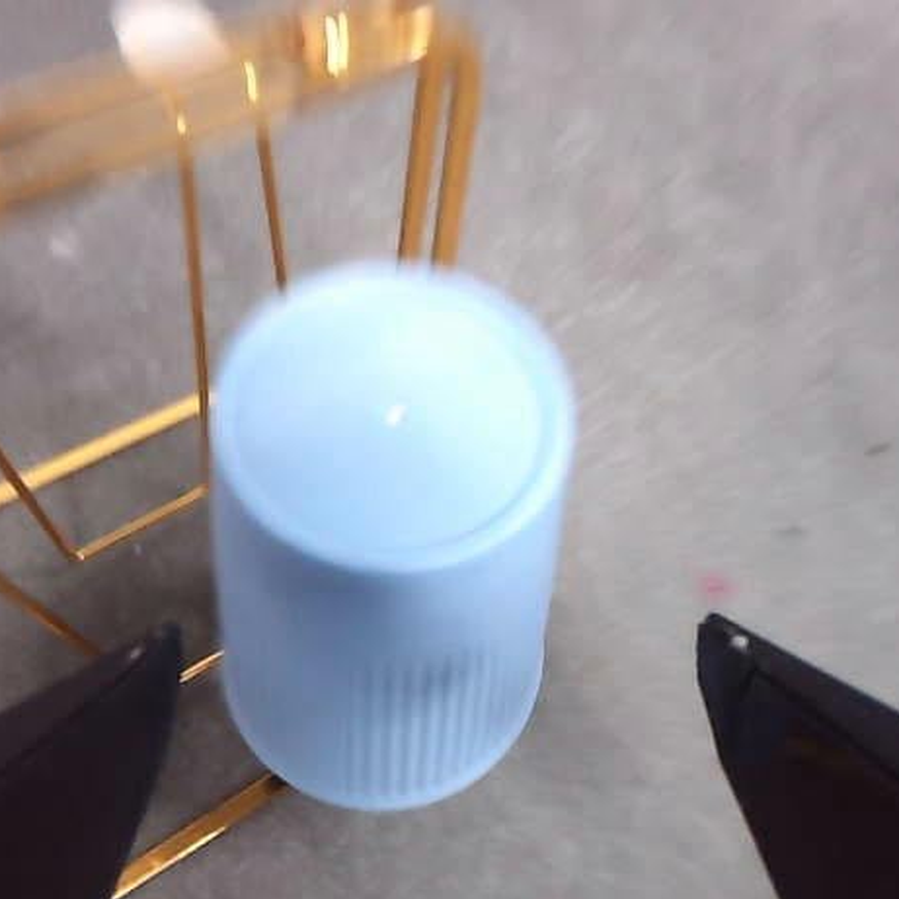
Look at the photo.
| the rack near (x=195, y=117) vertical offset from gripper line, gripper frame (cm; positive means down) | -7.5 |
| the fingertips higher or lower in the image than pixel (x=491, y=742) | higher |
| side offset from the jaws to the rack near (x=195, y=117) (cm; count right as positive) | -4.3 |
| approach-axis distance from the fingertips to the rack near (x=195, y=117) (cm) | 5.3 |
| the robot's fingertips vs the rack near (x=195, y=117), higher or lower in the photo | lower |
